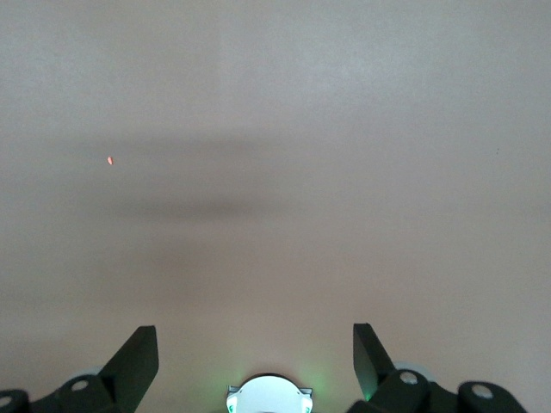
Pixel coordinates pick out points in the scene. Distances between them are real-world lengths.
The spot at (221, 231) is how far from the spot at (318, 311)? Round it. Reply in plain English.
25 cm or so.
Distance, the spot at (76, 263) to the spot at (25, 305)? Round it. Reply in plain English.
Around 16 cm.
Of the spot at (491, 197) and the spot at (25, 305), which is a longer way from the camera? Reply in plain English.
Probably the spot at (25, 305).
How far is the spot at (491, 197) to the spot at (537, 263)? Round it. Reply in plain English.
Roughly 17 cm in a straight line.
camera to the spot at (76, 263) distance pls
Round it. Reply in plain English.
About 64 cm from the camera.
